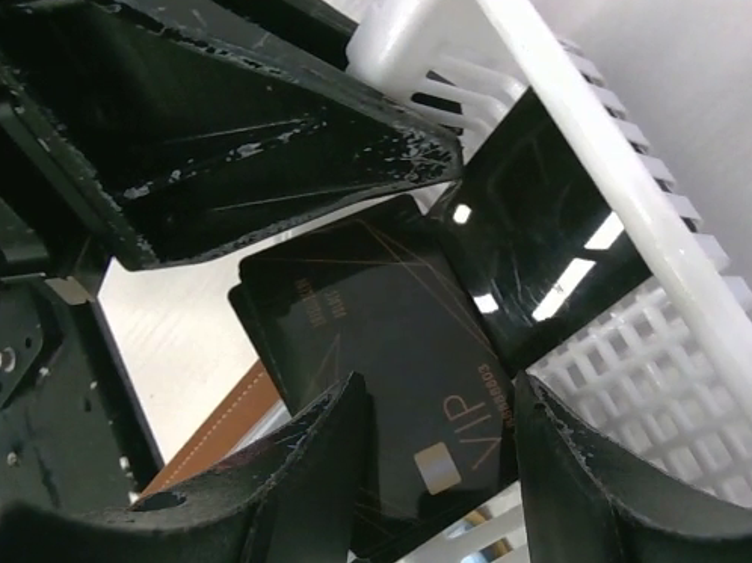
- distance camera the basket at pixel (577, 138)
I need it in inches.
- Roughly 3.8 inches.
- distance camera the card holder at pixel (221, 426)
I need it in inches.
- Roughly 7.1 inches.
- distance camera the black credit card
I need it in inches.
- Roughly 5.7 inches.
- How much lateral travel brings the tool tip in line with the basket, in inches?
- Right by 0.9 inches.
